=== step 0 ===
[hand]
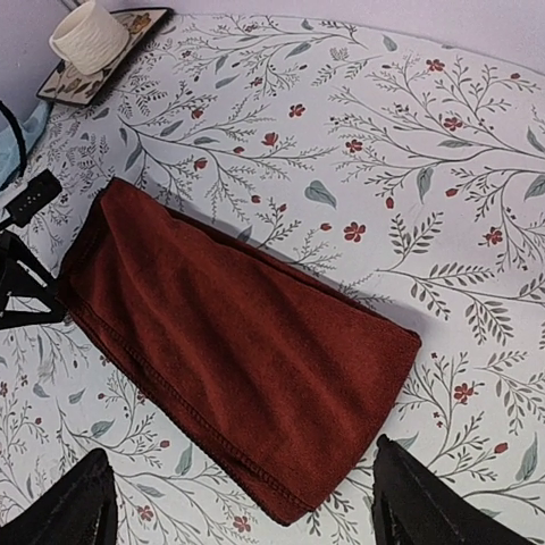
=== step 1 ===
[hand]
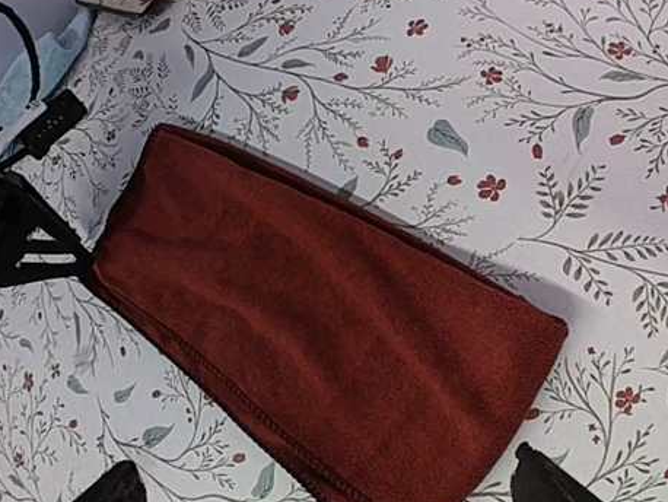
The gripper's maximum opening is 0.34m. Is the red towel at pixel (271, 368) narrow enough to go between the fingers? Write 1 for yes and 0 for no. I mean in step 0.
1

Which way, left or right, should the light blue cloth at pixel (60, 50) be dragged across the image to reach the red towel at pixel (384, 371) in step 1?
right

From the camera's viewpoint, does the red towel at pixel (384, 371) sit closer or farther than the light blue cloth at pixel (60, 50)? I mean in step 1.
closer

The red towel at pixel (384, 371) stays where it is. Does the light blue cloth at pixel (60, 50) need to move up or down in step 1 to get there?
down

